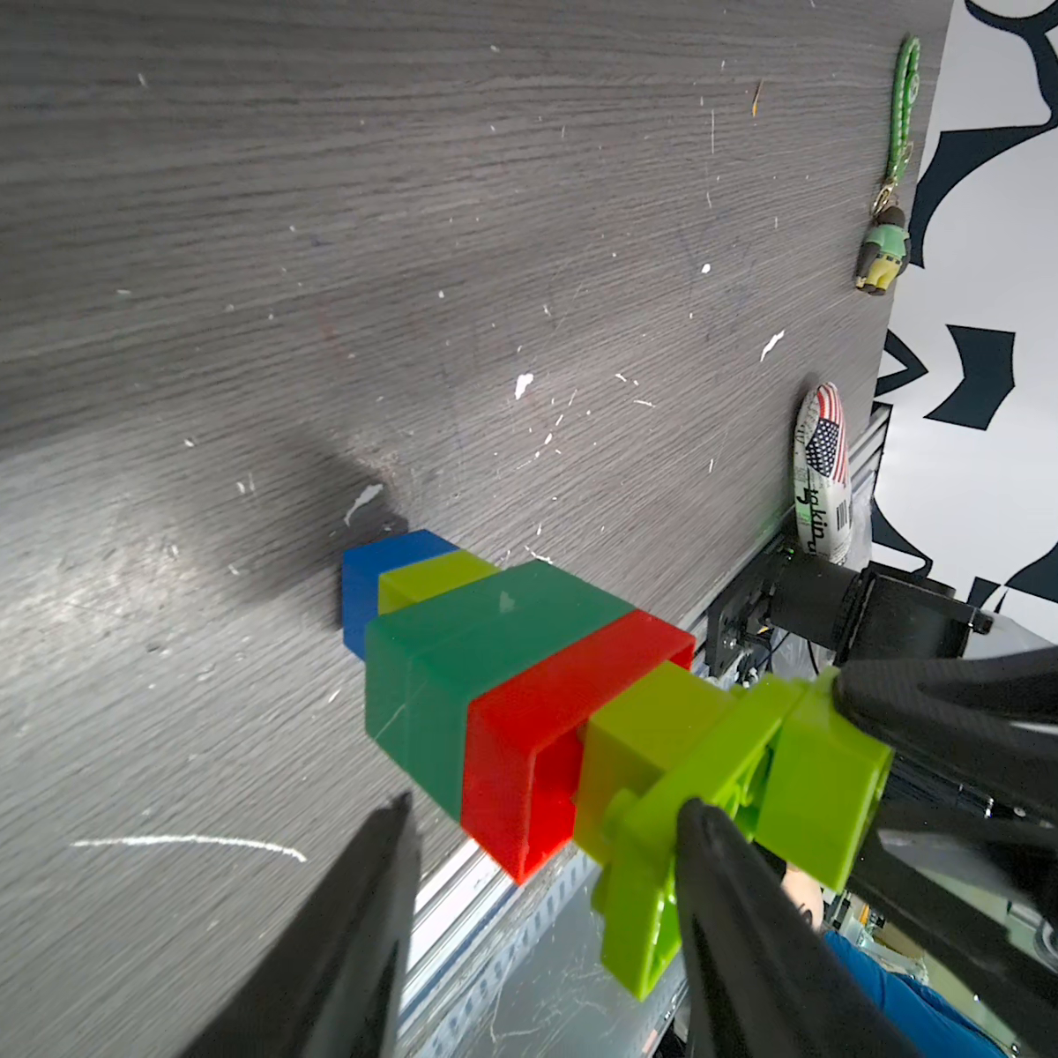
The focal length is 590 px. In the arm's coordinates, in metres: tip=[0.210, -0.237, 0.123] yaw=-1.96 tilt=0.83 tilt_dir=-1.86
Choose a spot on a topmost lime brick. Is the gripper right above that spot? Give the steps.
Topmost lime brick: at (830, 778)
Going straight down, the gripper lands at: (242, 597)
Error right in the image ≈ 0.056 m
Error up in the image ≈ -0.010 m
Image right, in the arm's axes = (cos(yaw), sin(yaw)) = (cos(-1.96), sin(-1.96)) = (-0.379, -0.925)
Image up, in the arm's axes = (-sin(yaw), cos(yaw)) = (0.925, -0.379)
Move = error right * image right + error up * image up = 0.056 * (-0.379, -0.925) + (-0.010) * (0.925, -0.379) = (-0.030, -0.048) m
Goal = tip + move = (0.210, -0.237) + (-0.030, -0.048) = (0.180, -0.285) m
Distance to move = sqrt((-0.030)^2 + (-0.048)^2) = 0.057 m
Lined up (within 0.02 m)? 0.057 >= 0.02, so no
